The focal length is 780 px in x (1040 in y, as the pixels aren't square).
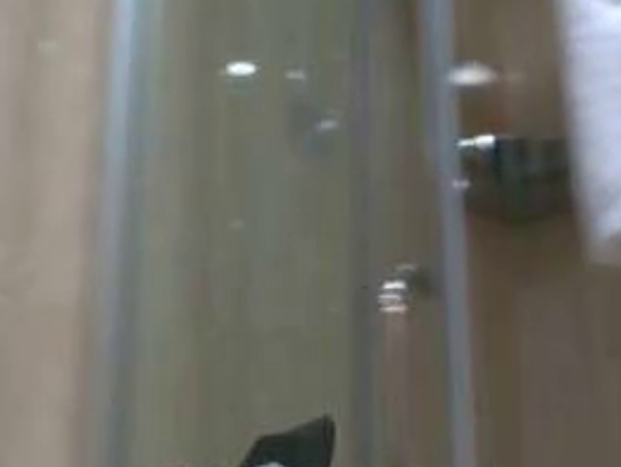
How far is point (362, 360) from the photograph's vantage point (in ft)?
2.080

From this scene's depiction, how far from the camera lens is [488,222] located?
146.7 cm

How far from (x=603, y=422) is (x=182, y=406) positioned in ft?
2.614

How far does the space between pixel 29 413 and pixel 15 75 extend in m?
0.269

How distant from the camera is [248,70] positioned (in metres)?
0.980

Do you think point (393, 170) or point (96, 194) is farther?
point (96, 194)

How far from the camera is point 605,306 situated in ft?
4.441

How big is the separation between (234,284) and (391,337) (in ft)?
1.055

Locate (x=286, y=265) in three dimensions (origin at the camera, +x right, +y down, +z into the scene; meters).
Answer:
(-0.021, 0.025, 0.868)

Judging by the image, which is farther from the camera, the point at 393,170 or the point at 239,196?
the point at 239,196

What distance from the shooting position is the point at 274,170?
0.909 metres

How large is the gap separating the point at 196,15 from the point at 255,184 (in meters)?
0.186

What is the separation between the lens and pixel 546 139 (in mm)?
1419

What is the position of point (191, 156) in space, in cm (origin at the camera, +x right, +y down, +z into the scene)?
(-12.9, -6.8, 93.5)

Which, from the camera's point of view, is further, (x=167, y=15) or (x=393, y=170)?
(x=167, y=15)

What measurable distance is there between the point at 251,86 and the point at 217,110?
0.044 metres

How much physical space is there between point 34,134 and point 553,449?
3.161ft

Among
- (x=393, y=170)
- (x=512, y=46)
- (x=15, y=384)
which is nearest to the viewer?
(x=393, y=170)

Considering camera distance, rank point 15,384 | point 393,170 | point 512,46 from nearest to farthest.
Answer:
point 393,170, point 15,384, point 512,46

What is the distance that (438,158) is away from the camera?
64.3 centimetres

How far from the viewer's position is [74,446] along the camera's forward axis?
35.23 inches

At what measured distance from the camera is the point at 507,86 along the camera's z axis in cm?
147.9

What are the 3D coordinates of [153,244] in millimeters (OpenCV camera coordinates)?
(-167, 7, 921)
